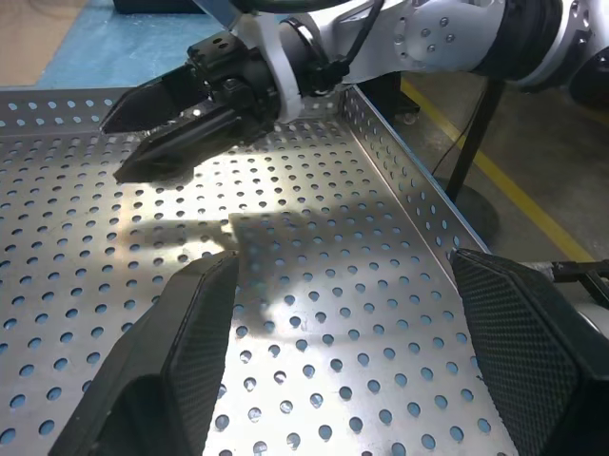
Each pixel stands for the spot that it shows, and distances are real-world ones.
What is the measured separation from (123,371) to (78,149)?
321 mm

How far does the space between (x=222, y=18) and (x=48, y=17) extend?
0.537 meters

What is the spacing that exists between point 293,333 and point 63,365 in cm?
11.8

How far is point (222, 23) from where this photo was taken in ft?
0.692

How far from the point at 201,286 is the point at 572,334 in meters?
0.070

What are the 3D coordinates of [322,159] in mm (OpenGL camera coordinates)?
(14, 64, -332)

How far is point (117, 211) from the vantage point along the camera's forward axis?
0.266 m

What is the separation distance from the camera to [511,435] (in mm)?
75

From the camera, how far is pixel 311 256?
247 mm

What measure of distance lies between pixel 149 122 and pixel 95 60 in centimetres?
28.6

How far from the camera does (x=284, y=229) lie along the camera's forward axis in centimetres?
26.5

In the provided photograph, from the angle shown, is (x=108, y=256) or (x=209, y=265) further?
(x=108, y=256)

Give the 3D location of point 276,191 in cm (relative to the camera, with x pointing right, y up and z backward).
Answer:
(-2.4, 3.1, -29.8)

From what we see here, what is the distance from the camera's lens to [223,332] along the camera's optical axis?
90 millimetres

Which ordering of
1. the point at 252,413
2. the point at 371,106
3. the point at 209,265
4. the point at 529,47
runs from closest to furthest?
the point at 209,265, the point at 252,413, the point at 529,47, the point at 371,106

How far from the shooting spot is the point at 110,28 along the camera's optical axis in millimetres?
539

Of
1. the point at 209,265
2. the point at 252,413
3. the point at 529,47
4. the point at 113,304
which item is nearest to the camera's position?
the point at 209,265

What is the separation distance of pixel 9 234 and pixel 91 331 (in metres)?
0.108

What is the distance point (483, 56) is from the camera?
0.258m

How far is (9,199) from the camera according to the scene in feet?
0.880

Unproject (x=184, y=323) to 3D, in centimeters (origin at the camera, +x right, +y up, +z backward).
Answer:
(-2.2, -1.7, -6.9)

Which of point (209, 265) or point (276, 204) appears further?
point (276, 204)

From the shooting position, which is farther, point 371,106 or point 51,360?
point 371,106
